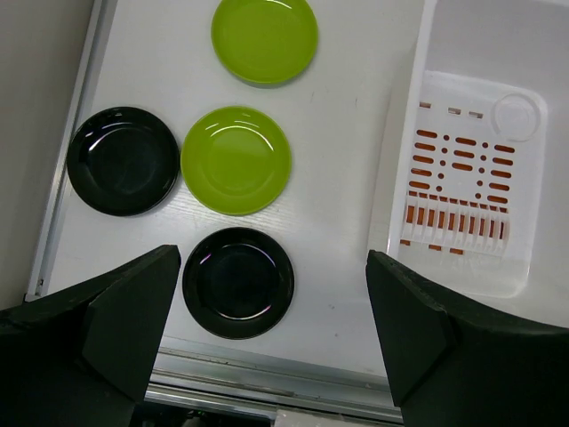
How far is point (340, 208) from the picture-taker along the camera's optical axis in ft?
1.639

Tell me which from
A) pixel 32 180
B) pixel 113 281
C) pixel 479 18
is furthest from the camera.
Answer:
pixel 32 180

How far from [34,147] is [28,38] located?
0.443ft

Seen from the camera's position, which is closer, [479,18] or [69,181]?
[479,18]

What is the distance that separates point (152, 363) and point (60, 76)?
520mm

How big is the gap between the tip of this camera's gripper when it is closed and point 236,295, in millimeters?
351

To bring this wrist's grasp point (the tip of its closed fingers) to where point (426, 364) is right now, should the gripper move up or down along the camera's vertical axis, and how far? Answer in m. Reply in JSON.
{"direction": "down", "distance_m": 0.020}

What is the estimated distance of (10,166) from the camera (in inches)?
17.27

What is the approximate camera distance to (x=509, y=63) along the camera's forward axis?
46.1 centimetres

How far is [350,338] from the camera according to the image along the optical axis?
0.492m

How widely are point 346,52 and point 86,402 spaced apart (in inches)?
21.02

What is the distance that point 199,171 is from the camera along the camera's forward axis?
0.486 metres

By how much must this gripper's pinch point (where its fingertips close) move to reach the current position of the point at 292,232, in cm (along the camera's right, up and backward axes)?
(1.7, -0.6, -34.5)

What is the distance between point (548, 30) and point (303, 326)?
0.466 meters

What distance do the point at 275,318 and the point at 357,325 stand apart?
11.9 centimetres

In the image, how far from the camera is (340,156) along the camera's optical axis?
1.652 feet

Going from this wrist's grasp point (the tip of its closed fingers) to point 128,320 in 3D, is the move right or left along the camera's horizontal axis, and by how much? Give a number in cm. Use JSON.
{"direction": "left", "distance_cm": 4.1}

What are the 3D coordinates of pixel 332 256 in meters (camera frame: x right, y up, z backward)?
(0.068, -0.057, -0.496)

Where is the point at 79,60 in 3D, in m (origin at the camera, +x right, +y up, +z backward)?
(-0.305, 0.233, -0.514)

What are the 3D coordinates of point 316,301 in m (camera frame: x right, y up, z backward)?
(0.046, -0.119, -0.492)

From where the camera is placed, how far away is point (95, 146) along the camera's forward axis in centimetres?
47.8

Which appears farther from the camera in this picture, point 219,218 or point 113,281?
point 219,218

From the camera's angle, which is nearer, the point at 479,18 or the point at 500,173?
the point at 479,18

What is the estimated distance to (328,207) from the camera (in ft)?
1.637

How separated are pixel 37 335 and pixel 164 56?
51.8 centimetres

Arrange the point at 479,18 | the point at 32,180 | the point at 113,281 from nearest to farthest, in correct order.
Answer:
the point at 113,281
the point at 479,18
the point at 32,180

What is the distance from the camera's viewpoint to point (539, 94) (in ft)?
1.629
